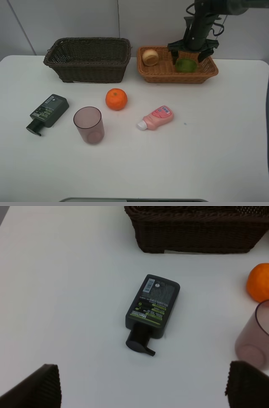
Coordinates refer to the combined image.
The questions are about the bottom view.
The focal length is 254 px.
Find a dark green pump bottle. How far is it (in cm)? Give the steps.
Location: (153, 307)
Endpoints: (130, 307), (167, 321)
Size in the image = √((167 − 130)² + (321 − 307)²) = 40 px
True size ≈ 6.4 cm
Depth = focal length × true size ÷ size in the image = 254 × 6.4 ÷ 40 = 40.6 cm
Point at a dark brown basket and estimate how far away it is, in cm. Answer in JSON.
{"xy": [197, 235], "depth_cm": 49.1}
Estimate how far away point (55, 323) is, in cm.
43.3
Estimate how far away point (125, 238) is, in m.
0.560
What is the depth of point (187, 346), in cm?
41.4
